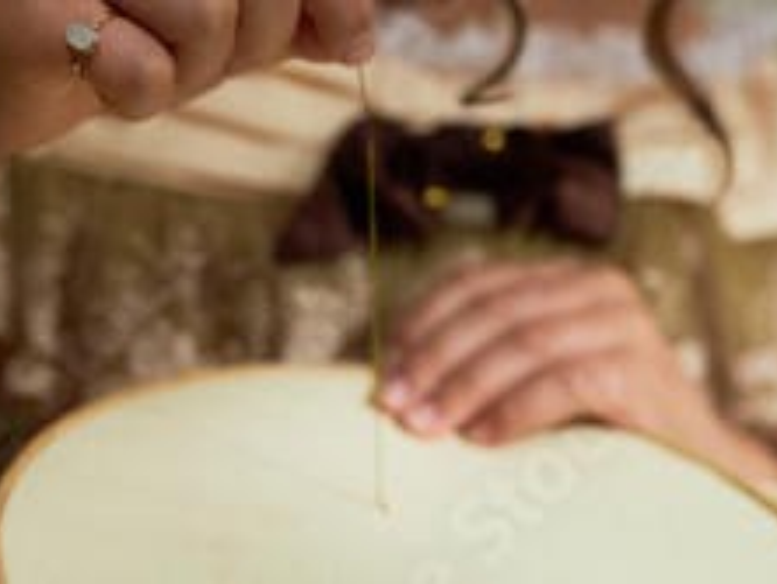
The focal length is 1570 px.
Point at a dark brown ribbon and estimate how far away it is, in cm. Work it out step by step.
Pixel: (460, 166)
Opposite edges: (295, 211), (617, 169)
Apparent size = sqrt((617 - 295)^2 + (211 - 169)^2) = 325 px
Physical size ≈ 13.5 cm
Depth = focal length * physical size / apparent size = 1570 * 13.5 / 325 = 65.2 cm
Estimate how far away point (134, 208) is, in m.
0.65
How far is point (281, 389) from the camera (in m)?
0.49
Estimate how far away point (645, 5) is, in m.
0.71
